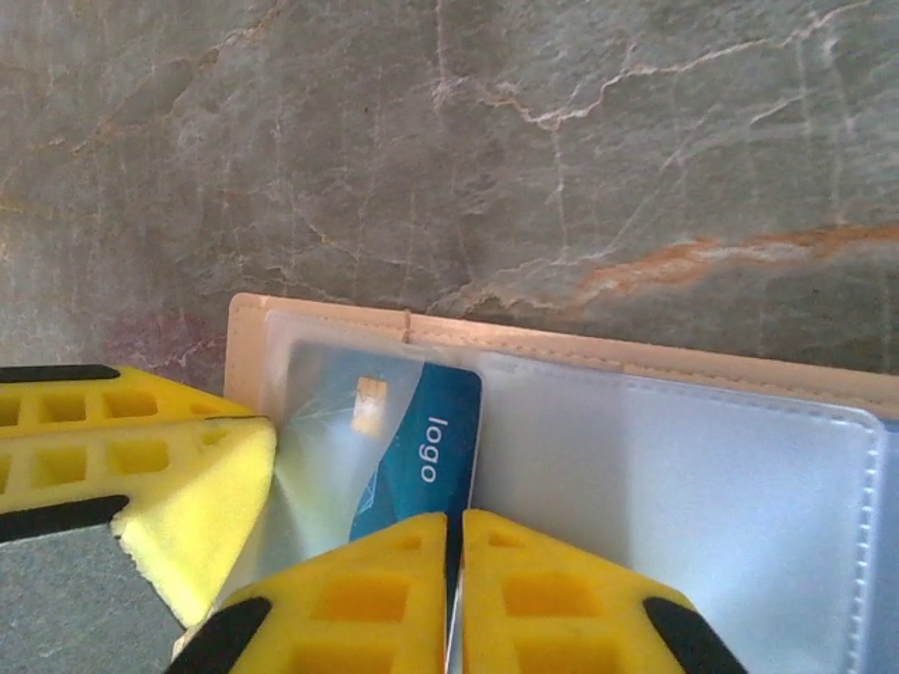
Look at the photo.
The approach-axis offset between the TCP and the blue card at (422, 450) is 8 mm.
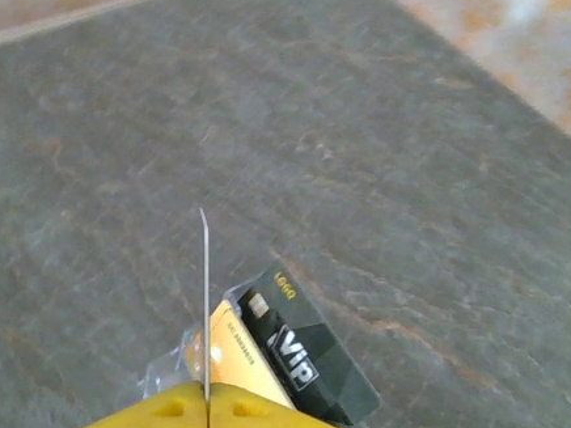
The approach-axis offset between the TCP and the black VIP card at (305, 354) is 128 mm.
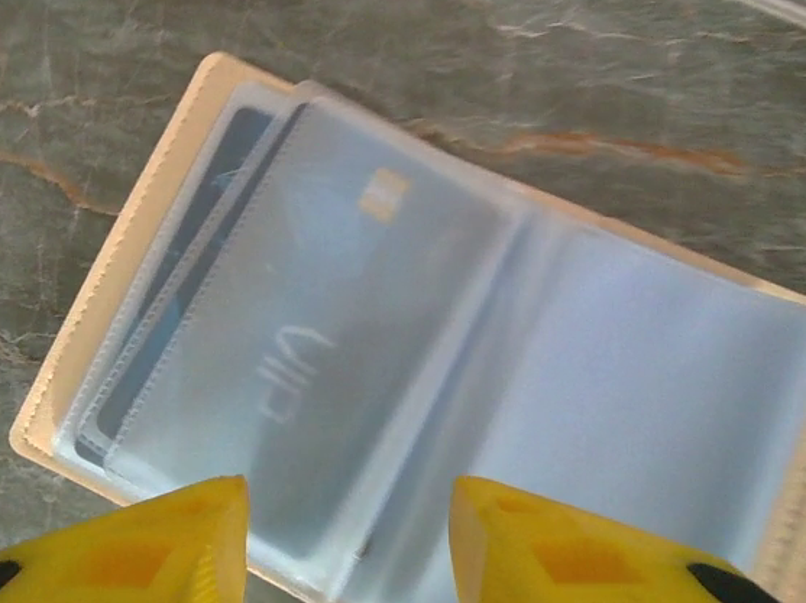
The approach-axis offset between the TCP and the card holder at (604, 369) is 31 mm.
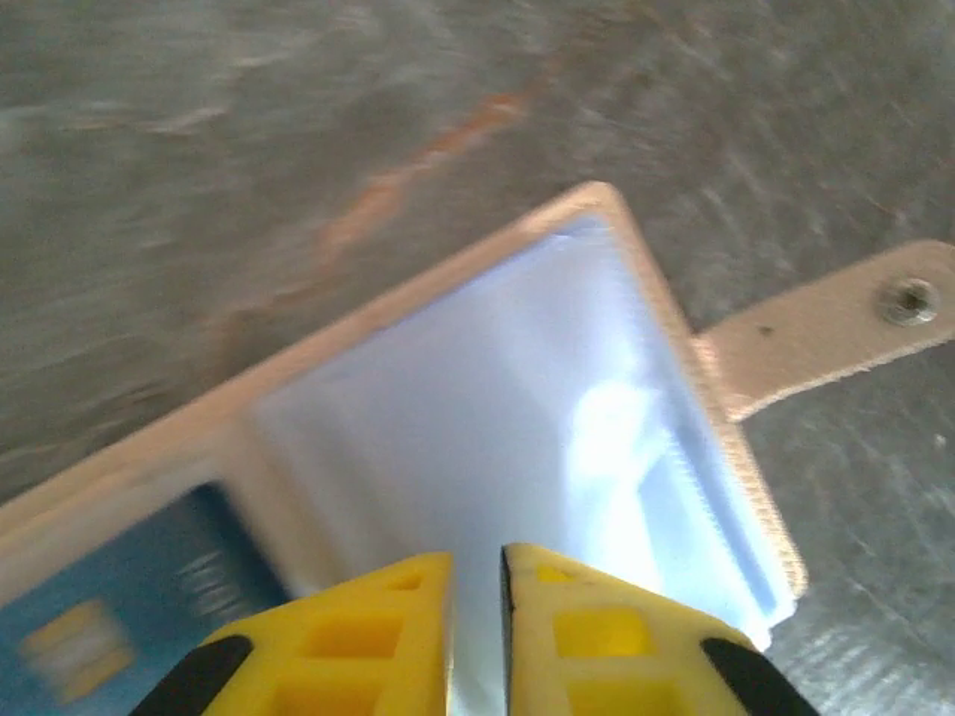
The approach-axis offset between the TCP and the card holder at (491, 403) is 23 mm.
